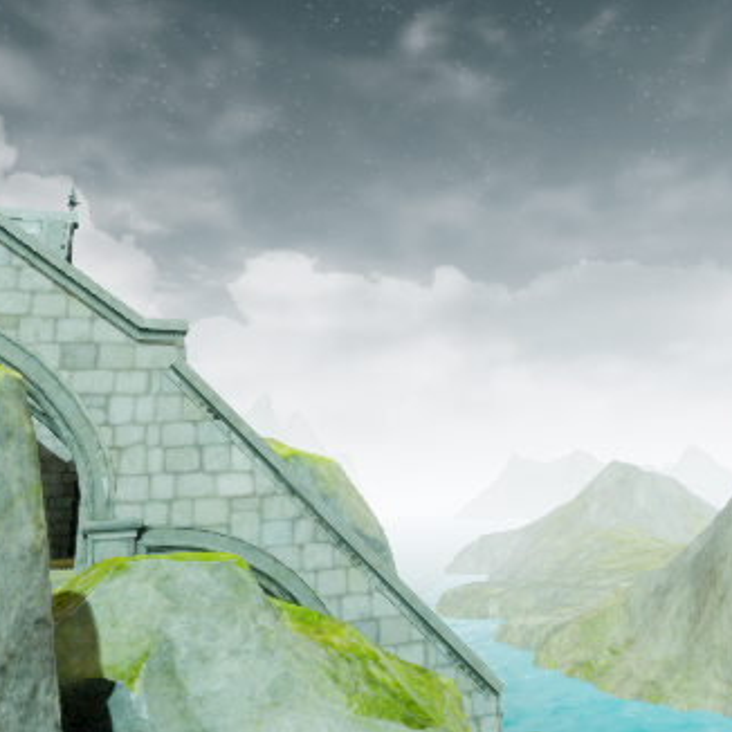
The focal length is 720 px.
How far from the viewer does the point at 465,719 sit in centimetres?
1073

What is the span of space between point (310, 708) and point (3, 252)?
7.62 m

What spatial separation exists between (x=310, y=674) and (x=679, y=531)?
3073 inches

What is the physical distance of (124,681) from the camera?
7899 mm

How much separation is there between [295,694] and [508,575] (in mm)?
75459

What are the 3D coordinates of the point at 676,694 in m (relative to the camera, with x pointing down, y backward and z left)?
(13.11, -30.95, -12.79)

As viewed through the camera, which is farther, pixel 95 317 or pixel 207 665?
pixel 95 317

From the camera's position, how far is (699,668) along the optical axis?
31.2m

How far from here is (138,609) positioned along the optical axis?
8573 mm

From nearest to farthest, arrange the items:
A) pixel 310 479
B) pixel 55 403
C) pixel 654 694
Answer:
pixel 55 403
pixel 310 479
pixel 654 694

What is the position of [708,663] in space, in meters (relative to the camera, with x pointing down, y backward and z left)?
(11.96, -31.00, -14.20)

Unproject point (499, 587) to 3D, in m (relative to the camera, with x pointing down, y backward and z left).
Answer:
(17.18, -60.28, -10.91)

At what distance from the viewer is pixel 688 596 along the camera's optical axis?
34.1m

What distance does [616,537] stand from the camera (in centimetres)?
6847

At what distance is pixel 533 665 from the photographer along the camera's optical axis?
1565 inches

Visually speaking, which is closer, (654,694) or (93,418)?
(93,418)

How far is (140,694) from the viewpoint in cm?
783

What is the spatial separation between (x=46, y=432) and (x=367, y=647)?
12.6 meters

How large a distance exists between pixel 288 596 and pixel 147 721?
3.75 metres

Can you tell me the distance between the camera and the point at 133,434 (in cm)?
1100

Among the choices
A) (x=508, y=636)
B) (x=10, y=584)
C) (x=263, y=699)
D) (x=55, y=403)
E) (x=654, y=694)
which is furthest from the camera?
(x=508, y=636)

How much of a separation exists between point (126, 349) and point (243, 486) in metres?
2.73

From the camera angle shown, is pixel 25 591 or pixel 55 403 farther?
pixel 55 403
